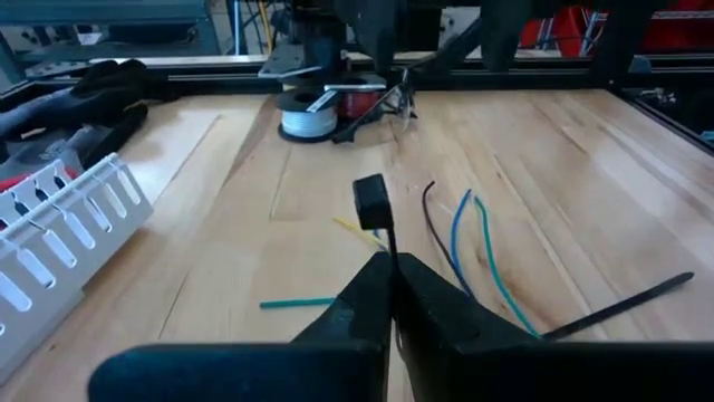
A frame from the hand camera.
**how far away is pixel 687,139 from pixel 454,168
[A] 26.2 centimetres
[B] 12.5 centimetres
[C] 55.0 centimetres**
A

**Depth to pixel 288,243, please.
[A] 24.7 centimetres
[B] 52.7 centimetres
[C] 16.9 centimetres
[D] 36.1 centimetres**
A

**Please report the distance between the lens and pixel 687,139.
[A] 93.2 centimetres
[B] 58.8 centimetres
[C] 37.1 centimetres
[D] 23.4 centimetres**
C

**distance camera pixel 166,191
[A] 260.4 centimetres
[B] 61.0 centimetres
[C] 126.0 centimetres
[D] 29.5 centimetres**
D

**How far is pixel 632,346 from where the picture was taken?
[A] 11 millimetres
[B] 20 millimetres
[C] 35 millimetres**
C

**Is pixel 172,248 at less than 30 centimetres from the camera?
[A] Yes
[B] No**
A

